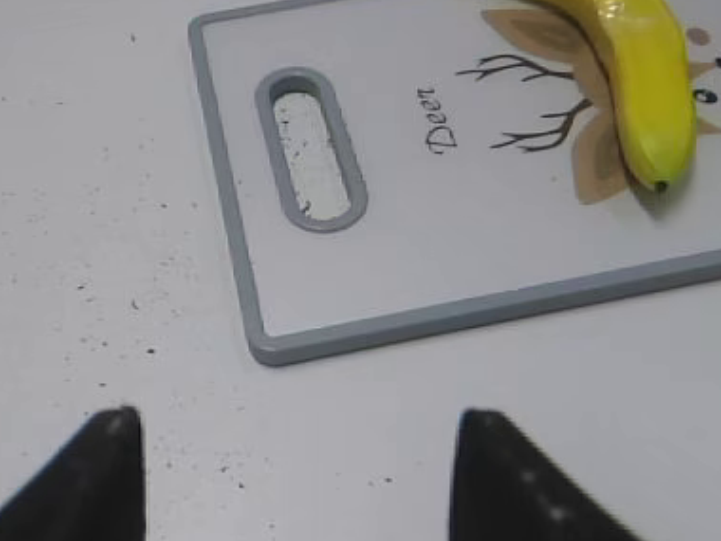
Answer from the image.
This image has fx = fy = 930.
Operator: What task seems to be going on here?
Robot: Probably picking up or placing the banana
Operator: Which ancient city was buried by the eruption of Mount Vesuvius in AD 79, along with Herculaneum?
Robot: Pompeii
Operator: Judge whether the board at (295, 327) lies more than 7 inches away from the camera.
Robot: yes
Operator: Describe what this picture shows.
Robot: A yellow toy-like banana lies on a white cutting board with a grey rim and a deer design, on a speckled white surface, with two dark gripper fingers at the bottom edge.
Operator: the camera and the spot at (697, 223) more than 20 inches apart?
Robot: no
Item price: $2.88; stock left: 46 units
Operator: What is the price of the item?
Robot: $2.88
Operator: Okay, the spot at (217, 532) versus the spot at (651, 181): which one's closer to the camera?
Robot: the spot at (217, 532)
